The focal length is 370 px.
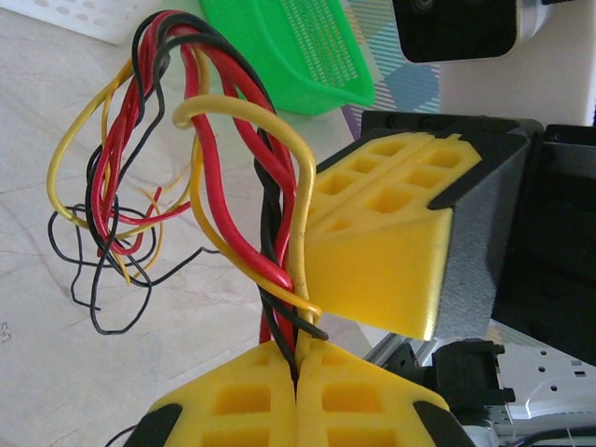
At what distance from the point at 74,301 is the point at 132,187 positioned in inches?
4.21

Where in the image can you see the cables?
(234,168)

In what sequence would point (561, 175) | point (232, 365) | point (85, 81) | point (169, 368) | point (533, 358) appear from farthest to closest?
point (533, 358), point (85, 81), point (169, 368), point (561, 175), point (232, 365)

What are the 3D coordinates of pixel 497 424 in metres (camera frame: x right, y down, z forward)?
(0.206, 0.201, 0.364)

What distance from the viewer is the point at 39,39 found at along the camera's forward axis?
0.977 feet

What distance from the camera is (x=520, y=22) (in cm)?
10.1

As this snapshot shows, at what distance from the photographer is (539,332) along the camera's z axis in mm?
114

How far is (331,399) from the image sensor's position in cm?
7.1

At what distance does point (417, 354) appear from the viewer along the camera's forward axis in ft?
1.86

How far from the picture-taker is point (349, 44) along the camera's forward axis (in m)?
0.59

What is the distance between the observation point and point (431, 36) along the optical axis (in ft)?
0.40

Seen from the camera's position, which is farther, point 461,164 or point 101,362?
point 101,362

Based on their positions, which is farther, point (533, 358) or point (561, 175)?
point (533, 358)

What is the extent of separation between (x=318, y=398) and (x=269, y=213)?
38mm

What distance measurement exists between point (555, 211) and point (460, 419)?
1.137 feet

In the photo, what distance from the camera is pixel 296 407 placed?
6.3 cm

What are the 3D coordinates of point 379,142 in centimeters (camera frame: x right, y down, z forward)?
(2.8, -2.6, 11.8)

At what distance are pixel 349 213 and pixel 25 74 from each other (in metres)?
0.31
